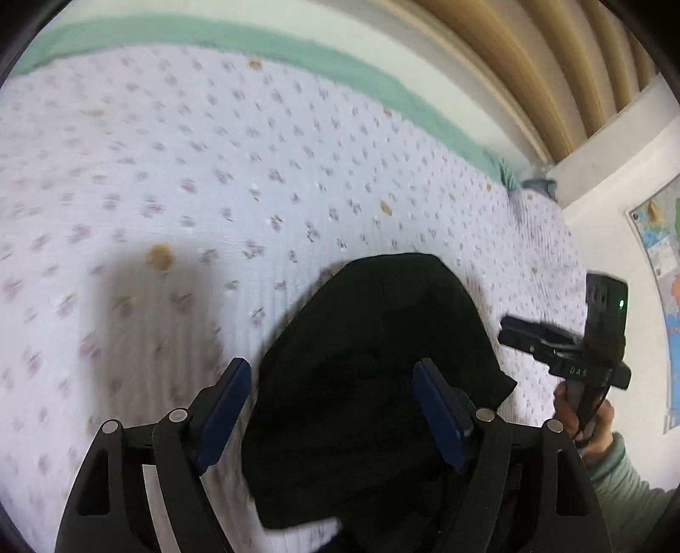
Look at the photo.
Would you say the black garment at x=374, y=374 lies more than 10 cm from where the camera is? Yep.
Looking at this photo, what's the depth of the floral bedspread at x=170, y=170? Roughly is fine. 17 cm.
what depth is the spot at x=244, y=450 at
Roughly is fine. 14 cm.
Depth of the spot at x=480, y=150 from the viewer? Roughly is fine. 58 cm.
